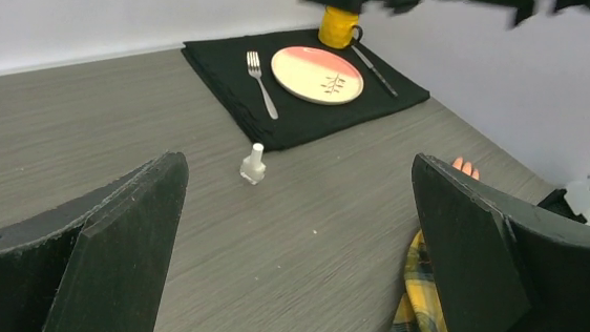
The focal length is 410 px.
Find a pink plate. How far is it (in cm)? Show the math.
Position in the image: (315, 76)
Endpoints: (272, 62), (363, 88)
Apparent span = √((363 - 272)² + (88 - 62)²) = 95 px
Real span ≈ 20.5 cm
Depth = focal length · real span / apparent span = 410 · 20.5 / 95 = 88.5 cm
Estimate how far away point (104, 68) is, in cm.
76.0
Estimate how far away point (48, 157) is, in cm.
57.7
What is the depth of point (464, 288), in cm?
10.4
